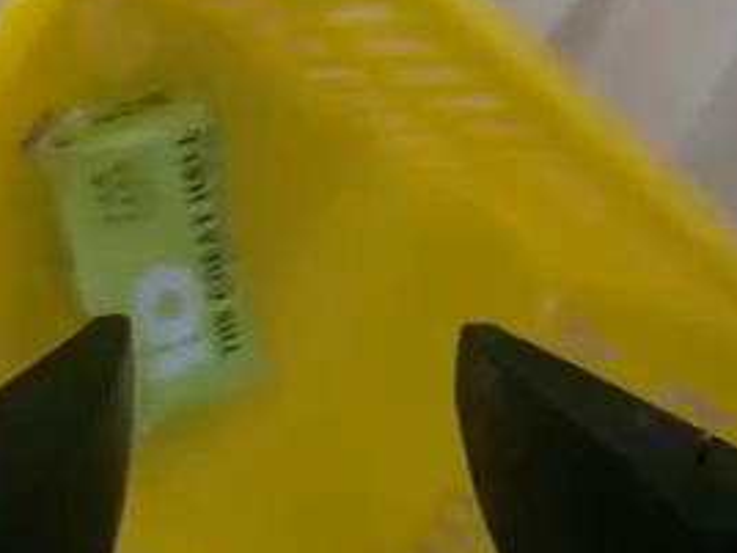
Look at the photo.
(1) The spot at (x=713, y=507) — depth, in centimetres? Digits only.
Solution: 6.9
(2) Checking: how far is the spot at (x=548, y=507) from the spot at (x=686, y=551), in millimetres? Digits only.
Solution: 20
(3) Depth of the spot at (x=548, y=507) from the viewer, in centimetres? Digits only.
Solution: 8.8
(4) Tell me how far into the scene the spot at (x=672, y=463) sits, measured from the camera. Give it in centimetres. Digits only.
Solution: 7.5
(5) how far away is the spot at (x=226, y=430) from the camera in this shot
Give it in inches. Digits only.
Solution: 8.5
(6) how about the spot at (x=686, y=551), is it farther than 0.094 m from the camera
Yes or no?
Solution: no
